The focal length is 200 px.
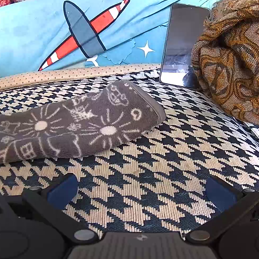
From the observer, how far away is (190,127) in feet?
0.683

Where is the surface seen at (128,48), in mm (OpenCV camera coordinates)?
(-3, -147, 335)

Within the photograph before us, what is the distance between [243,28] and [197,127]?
0.117 m

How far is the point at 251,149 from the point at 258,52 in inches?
4.11

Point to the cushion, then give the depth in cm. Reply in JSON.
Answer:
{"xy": [153, 158], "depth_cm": 17.0}

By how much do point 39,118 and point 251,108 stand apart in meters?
0.221

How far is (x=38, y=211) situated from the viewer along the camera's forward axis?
0.066 meters

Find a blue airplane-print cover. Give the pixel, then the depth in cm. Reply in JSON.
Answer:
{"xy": [60, 32], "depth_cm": 31.3}

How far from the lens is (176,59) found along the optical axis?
31.9 cm

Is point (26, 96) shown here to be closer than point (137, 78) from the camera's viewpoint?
Yes

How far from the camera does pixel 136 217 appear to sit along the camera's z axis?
0.125 metres

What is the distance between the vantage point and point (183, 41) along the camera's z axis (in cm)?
31.0

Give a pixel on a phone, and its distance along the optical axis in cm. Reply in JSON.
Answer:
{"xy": [182, 45], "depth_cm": 31.2}

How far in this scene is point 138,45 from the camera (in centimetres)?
33.4

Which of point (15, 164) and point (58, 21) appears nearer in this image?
point (15, 164)

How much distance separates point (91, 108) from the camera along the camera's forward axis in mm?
214

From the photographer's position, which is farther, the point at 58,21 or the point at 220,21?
the point at 58,21

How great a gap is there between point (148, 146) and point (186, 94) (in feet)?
0.456

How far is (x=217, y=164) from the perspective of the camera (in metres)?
0.161

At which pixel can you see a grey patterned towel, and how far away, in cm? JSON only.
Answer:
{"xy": [55, 127], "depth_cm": 19.9}

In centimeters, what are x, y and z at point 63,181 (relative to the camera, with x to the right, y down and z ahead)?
(-3.8, 3.0, 10.5)
